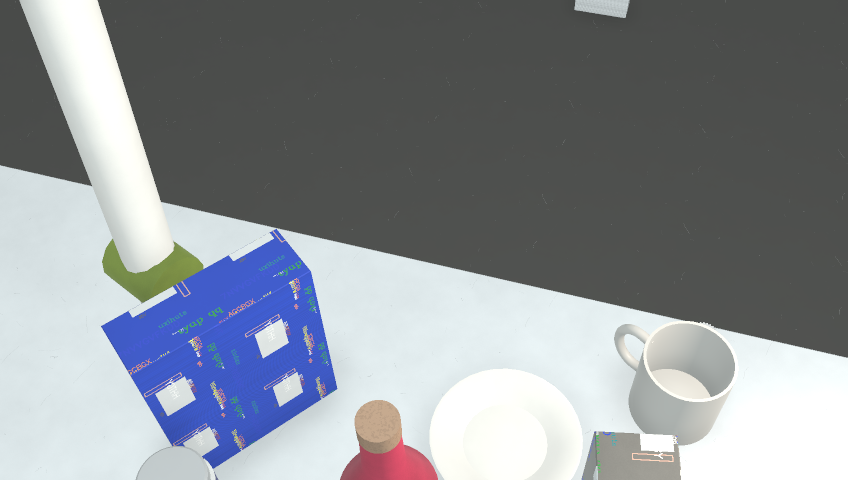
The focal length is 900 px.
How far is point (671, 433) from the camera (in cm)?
86.3
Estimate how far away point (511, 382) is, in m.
0.913
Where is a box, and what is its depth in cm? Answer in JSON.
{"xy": [229, 349], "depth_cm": 76.5}
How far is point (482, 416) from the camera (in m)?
0.902
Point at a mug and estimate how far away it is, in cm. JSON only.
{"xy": [681, 371], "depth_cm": 92.6}
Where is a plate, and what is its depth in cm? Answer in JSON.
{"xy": [505, 429], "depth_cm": 89.3}
